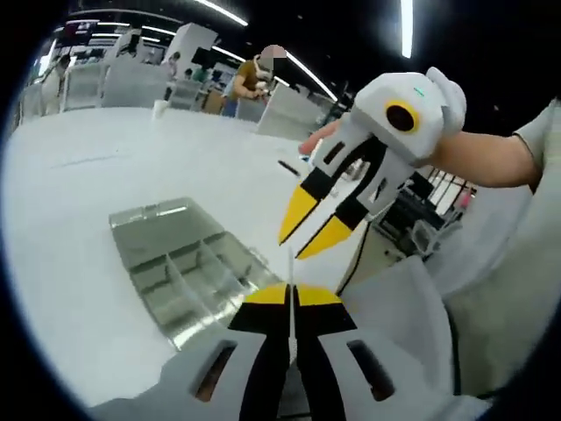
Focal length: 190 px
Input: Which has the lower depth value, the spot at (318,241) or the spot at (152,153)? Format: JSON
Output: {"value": "spot at (318,241)"}
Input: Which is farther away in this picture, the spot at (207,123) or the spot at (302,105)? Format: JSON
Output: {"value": "spot at (302,105)"}
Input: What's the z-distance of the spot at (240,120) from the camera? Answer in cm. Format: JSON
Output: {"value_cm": 132.2}
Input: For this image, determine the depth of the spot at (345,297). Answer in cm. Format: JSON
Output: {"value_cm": 30.1}
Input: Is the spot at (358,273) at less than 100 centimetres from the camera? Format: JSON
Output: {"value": false}
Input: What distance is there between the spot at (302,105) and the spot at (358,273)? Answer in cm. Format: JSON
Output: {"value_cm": 173.0}
